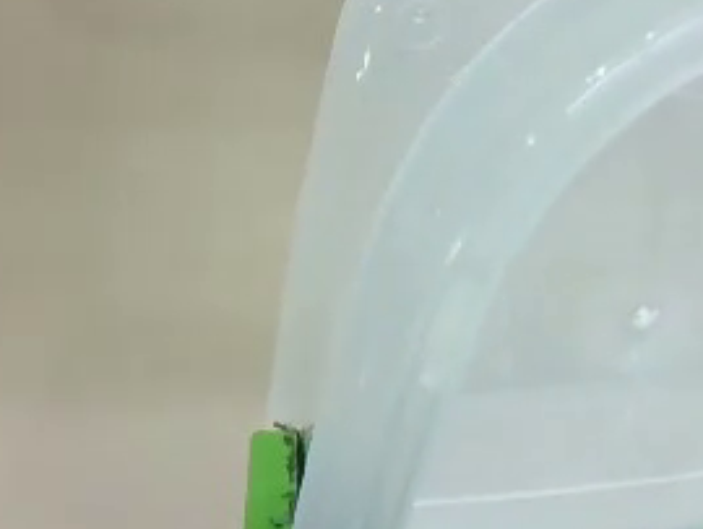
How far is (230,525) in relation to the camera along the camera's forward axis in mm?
413

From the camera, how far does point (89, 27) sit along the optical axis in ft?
0.931

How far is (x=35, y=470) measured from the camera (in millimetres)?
367

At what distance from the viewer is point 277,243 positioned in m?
0.345

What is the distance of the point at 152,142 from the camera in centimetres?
31.0

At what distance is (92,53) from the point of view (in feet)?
0.946

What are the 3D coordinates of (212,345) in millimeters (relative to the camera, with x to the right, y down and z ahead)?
(-53, 31, 360)

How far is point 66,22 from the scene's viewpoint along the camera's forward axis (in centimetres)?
28.1

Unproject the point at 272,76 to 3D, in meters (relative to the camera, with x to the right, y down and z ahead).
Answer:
(-0.026, -0.063, 0.311)

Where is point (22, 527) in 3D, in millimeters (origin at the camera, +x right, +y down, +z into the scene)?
(-141, 115, 381)

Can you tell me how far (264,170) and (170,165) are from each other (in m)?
0.033

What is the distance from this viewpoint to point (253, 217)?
0.336 meters

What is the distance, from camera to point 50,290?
328mm
